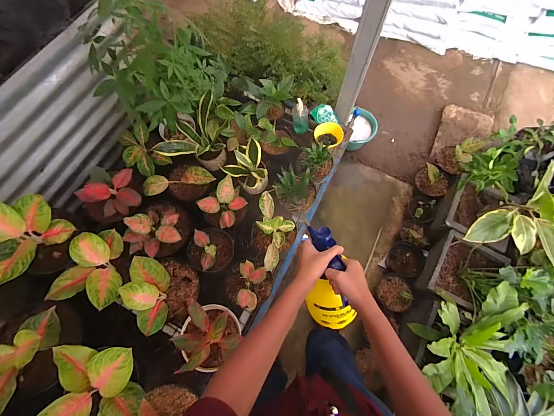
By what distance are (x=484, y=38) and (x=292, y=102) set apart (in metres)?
1.73

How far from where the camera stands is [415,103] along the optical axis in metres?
1.98

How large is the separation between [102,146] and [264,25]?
110.4 centimetres

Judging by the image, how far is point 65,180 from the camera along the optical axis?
125.3cm

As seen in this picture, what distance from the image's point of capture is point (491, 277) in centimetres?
113.6

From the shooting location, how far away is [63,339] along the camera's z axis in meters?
0.90

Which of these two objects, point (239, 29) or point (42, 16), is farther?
point (239, 29)

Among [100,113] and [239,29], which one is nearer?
[100,113]

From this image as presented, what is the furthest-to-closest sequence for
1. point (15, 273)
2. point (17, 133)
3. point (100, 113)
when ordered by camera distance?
point (100, 113) → point (17, 133) → point (15, 273)

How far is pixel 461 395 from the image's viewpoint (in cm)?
83.3

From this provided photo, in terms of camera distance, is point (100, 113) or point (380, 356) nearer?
point (380, 356)

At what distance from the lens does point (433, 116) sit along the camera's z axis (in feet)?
6.31

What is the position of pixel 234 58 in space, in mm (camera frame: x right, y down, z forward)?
(-230, -803, 1528)

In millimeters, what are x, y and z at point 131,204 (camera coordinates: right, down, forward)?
(-573, -13, 1117)

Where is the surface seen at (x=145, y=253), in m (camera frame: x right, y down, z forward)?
(-0.507, 0.176, 1.092)

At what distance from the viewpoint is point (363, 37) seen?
98.1cm

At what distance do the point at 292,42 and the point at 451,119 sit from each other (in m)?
1.14

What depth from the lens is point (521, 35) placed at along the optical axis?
77.67 inches

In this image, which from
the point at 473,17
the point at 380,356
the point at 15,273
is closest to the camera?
the point at 380,356

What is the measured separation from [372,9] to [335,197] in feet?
3.10

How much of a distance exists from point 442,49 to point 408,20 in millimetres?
342

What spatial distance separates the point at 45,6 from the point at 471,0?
7.794ft

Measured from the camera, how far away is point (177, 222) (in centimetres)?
112.1
